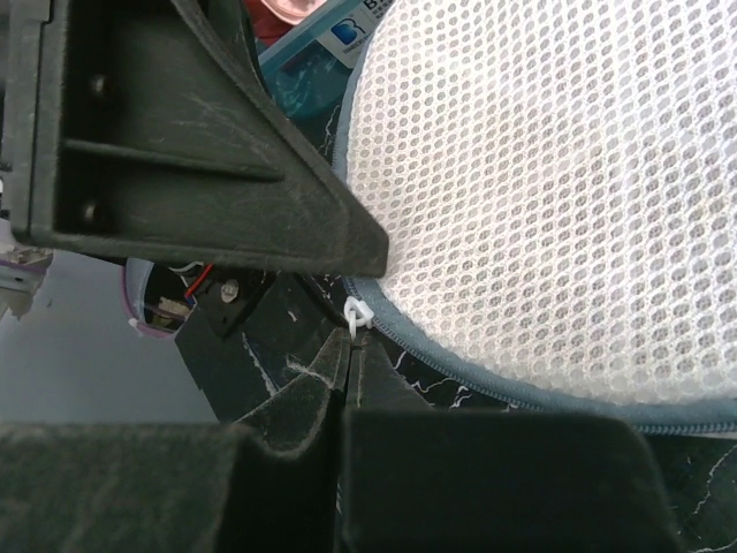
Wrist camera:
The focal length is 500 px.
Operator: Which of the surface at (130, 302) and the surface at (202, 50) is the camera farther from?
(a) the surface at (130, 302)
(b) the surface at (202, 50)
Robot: (a) the surface at (130, 302)
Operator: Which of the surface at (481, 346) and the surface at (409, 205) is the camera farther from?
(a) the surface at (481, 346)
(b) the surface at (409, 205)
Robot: (b) the surface at (409, 205)
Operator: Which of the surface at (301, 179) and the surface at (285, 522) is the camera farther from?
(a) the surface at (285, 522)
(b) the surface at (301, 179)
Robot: (b) the surface at (301, 179)
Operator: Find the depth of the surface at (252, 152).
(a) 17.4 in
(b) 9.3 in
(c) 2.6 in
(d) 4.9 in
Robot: (d) 4.9 in
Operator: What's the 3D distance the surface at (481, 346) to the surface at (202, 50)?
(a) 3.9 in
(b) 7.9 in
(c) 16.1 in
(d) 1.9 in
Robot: (a) 3.9 in
